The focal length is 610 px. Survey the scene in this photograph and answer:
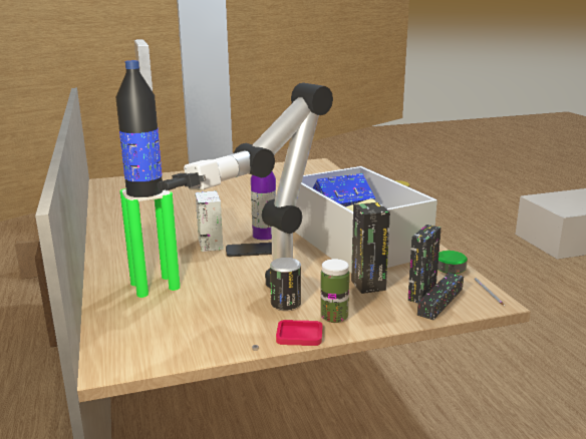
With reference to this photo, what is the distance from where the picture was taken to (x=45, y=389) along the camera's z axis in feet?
7.455

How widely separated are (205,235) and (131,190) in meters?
0.360

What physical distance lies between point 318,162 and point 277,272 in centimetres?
130.5

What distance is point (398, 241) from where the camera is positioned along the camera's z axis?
1651 millimetres

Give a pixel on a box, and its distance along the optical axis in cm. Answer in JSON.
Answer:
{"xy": [423, 262], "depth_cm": 142.9}

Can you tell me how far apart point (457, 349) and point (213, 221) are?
1288mm

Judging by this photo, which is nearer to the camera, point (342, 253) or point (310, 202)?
point (342, 253)

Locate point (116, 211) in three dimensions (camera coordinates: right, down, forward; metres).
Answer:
(-0.607, -0.026, 2.094)

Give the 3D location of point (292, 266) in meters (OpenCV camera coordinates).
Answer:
(-0.001, 0.109, 1.421)

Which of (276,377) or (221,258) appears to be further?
(276,377)

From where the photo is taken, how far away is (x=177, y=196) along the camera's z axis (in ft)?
7.343

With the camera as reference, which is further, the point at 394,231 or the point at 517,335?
the point at 517,335

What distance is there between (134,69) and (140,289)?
530 millimetres

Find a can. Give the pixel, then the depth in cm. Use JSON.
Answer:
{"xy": [452, 262], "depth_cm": 161.1}

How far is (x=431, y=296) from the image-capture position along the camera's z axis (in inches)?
56.32

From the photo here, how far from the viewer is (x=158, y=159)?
56.61 inches

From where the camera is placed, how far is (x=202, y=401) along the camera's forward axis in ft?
7.213

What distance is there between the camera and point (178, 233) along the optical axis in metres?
1.910

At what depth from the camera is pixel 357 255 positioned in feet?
4.982
